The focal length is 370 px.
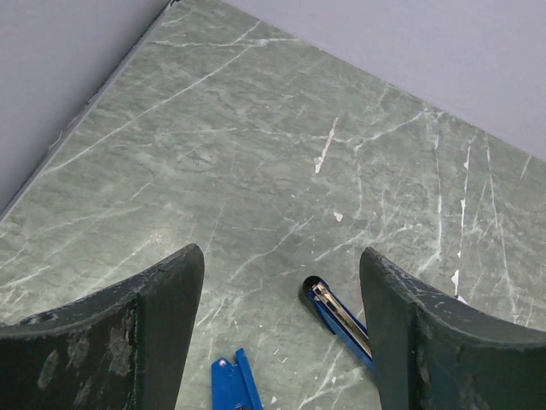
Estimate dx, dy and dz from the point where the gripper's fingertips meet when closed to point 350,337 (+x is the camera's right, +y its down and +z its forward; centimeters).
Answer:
(7.8, 12.1, 23.1)

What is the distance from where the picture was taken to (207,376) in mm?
358

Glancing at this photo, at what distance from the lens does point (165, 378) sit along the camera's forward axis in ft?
0.355

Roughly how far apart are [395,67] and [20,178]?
0.528 meters

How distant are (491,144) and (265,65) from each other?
1.297 ft

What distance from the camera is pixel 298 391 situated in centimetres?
37.0

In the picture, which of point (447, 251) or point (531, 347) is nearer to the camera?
point (531, 347)

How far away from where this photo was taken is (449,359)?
6.1cm

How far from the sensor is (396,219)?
486 mm

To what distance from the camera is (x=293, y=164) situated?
482 millimetres

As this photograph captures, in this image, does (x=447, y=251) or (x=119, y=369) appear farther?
(x=447, y=251)

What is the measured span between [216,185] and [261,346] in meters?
0.188

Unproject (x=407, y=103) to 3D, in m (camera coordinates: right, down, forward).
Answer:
(0.218, -0.164, 0.584)

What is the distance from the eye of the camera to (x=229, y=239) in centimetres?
42.0

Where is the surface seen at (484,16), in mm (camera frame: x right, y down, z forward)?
(280, -250, 469)

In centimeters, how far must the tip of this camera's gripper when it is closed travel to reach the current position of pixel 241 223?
28.5

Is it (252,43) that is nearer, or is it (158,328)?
(158,328)

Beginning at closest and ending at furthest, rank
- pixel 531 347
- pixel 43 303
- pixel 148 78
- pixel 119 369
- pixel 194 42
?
pixel 531 347
pixel 119 369
pixel 43 303
pixel 148 78
pixel 194 42

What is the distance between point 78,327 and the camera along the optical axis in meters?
0.069

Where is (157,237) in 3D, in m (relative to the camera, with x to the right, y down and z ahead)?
(-0.123, 0.035, 0.402)

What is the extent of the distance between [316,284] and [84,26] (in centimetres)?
38.1

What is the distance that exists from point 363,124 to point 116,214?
0.356 metres

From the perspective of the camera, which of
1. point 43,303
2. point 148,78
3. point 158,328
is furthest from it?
point 148,78

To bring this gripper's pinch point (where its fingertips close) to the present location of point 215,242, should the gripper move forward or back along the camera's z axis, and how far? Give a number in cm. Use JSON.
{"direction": "forward", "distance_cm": 26.6}

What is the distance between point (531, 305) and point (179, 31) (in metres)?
0.625

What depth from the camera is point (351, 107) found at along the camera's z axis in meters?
0.550

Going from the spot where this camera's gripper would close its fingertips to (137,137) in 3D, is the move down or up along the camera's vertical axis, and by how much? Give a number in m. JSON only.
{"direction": "up", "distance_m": 0.097}
